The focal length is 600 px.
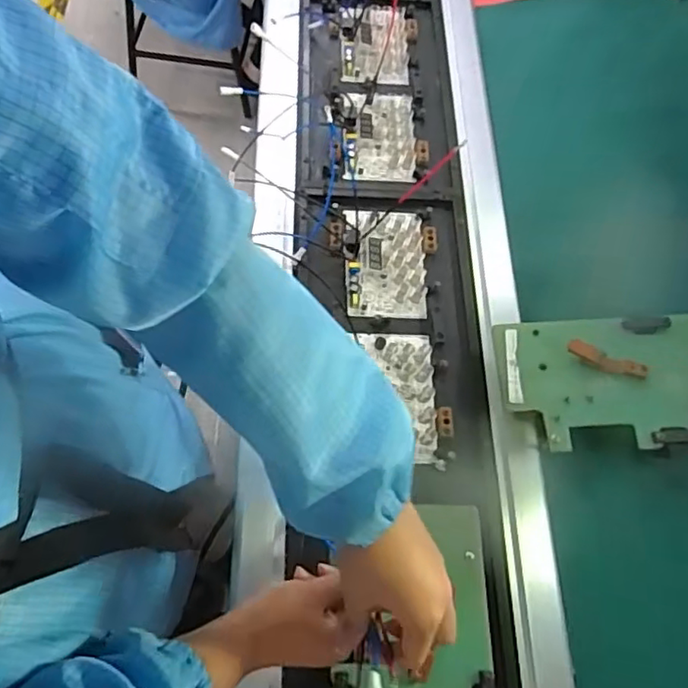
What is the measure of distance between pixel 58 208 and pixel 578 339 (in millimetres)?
523

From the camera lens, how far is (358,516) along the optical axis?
0.361 meters

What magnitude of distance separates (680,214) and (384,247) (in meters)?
0.387

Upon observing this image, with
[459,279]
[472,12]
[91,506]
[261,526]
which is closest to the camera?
[91,506]

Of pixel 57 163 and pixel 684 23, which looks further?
pixel 684 23

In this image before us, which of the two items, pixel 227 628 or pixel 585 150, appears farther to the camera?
pixel 585 150

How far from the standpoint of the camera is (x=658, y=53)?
29.41 inches

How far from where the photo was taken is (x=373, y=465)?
0.353 m

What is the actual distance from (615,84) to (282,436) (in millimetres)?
712

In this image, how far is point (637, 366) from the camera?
593mm

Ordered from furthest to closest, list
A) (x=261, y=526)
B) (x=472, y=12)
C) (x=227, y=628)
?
(x=472, y=12), (x=261, y=526), (x=227, y=628)

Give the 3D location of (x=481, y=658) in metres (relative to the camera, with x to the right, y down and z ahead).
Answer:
(0.113, 0.260, 0.519)

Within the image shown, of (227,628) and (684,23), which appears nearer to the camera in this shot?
(227,628)

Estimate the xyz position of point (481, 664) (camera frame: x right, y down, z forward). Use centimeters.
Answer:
(11.3, 26.3, 51.8)

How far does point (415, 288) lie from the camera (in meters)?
0.674

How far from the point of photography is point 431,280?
676mm

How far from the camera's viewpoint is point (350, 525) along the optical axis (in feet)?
1.188

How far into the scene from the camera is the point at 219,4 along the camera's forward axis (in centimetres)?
130.9

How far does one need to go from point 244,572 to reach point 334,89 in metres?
0.579

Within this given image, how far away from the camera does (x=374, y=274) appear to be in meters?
0.676

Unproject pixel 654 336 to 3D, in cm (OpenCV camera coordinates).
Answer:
(31.2, -0.9, 61.6)

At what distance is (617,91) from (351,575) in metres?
0.694

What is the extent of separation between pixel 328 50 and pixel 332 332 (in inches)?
23.63
